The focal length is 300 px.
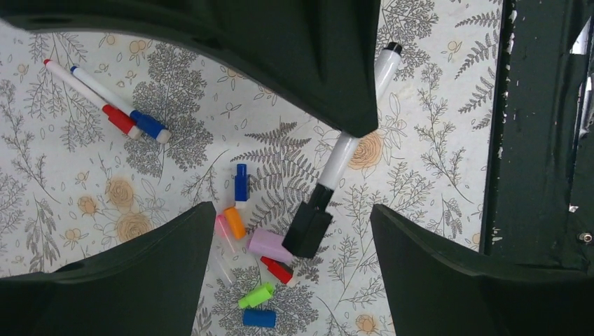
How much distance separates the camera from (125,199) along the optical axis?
0.982 feet

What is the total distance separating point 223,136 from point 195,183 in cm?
5.4

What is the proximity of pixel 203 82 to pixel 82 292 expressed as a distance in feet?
0.81

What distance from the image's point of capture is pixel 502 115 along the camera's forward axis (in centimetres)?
26.0

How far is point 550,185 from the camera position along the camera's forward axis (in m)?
0.26

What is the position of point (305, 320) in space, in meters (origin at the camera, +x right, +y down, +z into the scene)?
(0.007, 0.150, 0.301)

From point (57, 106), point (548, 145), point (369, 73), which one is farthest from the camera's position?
point (57, 106)

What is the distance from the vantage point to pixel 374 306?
29.3 cm

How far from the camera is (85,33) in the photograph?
0.28 meters

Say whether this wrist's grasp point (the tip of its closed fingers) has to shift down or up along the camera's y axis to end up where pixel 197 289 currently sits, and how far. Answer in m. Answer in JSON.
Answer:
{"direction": "down", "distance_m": 0.031}

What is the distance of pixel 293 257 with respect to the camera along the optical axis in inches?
11.53

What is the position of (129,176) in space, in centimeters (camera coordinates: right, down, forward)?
(-16.7, 0.5, 29.6)

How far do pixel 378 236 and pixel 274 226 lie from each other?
164 mm

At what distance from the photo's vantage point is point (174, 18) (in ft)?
0.22

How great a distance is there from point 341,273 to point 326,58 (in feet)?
0.77

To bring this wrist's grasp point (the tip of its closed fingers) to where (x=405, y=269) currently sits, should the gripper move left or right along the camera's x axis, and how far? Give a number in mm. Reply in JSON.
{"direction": "right", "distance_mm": 40}

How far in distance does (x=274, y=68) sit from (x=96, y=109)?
0.27m

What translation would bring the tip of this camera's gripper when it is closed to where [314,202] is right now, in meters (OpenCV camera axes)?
(0.009, -0.005, -0.016)

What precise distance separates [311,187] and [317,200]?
149 mm

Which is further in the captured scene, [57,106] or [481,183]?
[57,106]

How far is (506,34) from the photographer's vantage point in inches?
9.90

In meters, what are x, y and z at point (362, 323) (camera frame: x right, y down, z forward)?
(0.063, 0.150, 0.296)

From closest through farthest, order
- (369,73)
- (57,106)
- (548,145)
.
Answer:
1. (369,73)
2. (548,145)
3. (57,106)

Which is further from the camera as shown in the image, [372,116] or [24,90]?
[24,90]

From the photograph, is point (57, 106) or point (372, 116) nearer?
point (372, 116)

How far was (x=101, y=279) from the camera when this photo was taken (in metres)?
0.06

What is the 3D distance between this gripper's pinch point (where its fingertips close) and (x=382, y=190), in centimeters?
15.1
